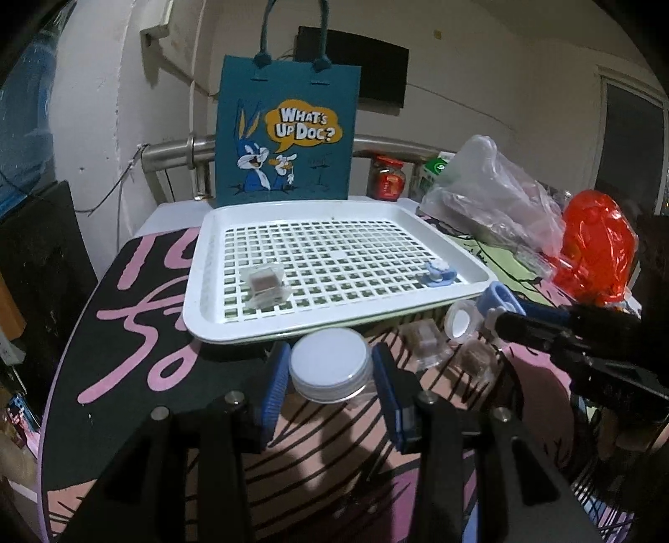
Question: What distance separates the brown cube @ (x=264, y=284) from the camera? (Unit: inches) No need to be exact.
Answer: about 8 inches

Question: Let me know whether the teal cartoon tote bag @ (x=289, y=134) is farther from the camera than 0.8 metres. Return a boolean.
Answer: false

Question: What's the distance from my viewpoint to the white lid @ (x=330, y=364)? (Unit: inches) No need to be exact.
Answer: about 4 inches

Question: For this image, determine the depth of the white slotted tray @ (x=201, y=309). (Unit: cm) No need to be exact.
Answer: about 17 centimetres

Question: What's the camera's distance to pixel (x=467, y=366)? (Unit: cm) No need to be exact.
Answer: about 19 centimetres

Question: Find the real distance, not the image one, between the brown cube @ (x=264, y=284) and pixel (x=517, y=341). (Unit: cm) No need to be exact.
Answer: about 19 centimetres

